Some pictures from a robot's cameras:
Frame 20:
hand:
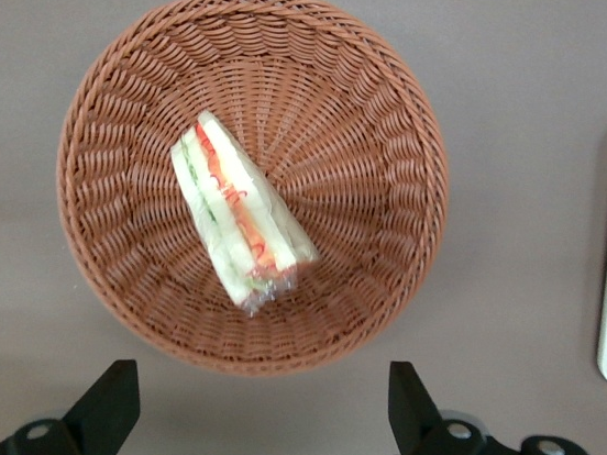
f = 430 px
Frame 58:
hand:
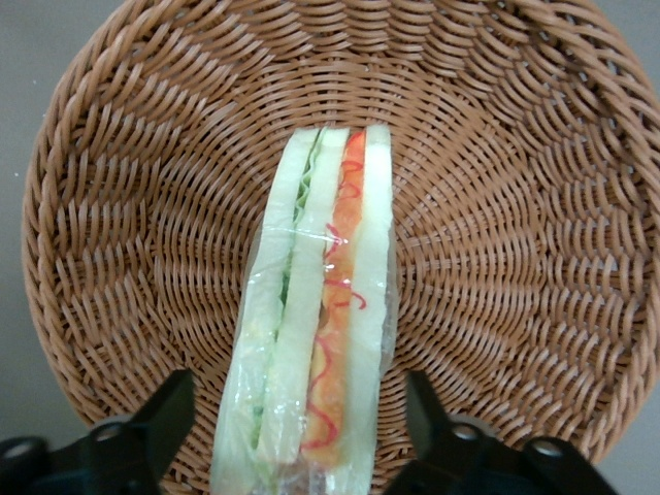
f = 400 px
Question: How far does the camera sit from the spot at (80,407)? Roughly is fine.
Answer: 198 mm

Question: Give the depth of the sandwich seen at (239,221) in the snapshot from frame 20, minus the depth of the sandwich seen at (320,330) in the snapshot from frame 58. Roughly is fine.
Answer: 139 mm

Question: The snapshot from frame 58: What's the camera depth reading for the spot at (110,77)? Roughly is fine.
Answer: 167 mm

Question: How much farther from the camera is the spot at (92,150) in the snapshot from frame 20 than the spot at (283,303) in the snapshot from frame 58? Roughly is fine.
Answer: 183 mm

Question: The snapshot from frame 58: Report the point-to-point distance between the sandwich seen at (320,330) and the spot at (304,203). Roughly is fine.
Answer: 53 mm

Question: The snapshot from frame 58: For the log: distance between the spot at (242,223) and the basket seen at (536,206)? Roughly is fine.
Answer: 154 mm

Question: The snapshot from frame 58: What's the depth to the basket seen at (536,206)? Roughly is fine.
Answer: 207 mm

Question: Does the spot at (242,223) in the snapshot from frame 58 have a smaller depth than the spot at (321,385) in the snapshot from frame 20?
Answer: yes

